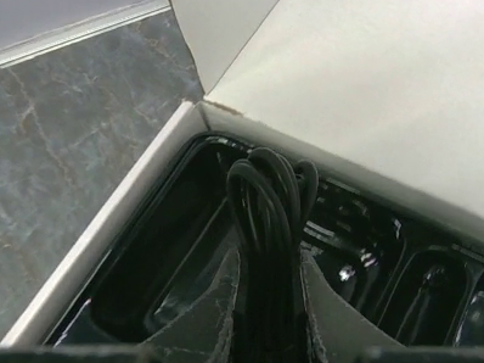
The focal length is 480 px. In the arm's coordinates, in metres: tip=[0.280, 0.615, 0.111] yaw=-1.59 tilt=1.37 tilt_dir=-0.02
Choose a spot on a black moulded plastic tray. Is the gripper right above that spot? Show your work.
Black moulded plastic tray: at (432, 292)
Spot straight below the gripper: (273, 263)
Gap right in the picture ≈ 0.060 m
Gap up in the picture ≈ 0.002 m
Picture right, in the arm's axes = (cos(yaw), sin(yaw)) = (cos(-1.59), sin(-1.59)) = (-0.019, -1.000)
Picture up, in the arm's axes = (-sin(yaw), cos(yaw)) = (1.000, -0.019)
Move = gap right × picture right + gap up × picture up = 0.060 × (-0.019, -1.000) + 0.002 × (1.000, -0.019) = (0.001, -0.060) m
Goal = tip + move = (0.280, 0.615) + (0.001, -0.060) = (0.281, 0.555) m
Length of the move = √(0.001² + (-0.060)²) = 0.060 m
Lined up (within 0.02 m)? 0.060 ≥ 0.02, so no
